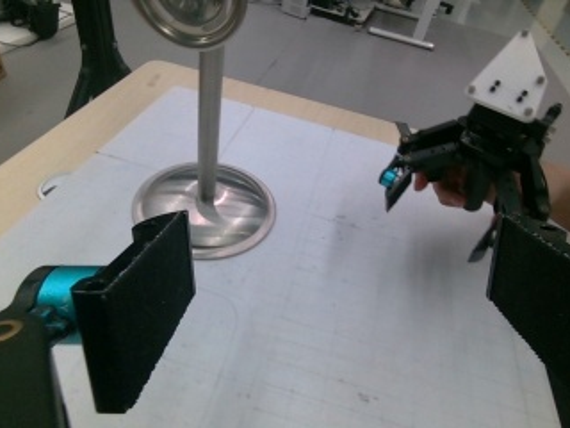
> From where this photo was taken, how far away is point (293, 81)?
Approx. 2.092 metres.
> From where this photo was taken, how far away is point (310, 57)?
Approx. 2.362 metres.
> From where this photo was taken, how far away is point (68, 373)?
Approx. 0.279 metres.
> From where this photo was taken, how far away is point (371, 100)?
Approx. 2.071 metres.
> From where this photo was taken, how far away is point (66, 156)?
Approx. 0.471 metres.
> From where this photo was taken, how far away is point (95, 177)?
Approx. 0.427 metres.
